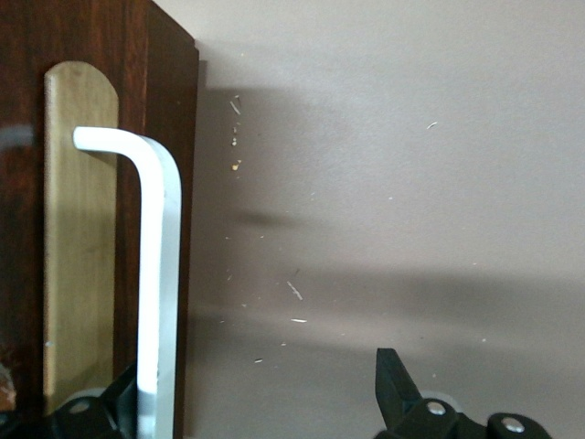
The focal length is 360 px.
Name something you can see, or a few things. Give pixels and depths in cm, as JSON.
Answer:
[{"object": "white bar handle", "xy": [161, 274], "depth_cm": 11.7}]

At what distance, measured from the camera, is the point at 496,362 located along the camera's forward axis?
24.3cm

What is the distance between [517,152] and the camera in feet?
0.755

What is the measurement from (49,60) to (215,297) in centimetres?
19.8

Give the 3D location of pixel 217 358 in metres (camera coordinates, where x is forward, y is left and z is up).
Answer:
(0.287, 0.064, -0.110)

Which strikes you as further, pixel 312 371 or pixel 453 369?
pixel 312 371

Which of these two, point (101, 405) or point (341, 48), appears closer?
point (101, 405)

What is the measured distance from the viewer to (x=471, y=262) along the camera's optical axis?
0.241m

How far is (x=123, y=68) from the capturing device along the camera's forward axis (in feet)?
0.530

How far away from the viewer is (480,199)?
237 millimetres

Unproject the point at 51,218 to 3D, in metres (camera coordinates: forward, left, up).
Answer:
(0.125, 0.087, 0.002)

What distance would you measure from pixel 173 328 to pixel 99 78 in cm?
10.6

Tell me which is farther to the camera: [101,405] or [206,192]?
[206,192]

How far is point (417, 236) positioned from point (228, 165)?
0.149m

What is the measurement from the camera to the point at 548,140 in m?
0.226

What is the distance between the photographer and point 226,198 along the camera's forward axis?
0.276 meters

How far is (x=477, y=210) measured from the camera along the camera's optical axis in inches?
9.37

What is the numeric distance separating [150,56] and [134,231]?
9.9cm
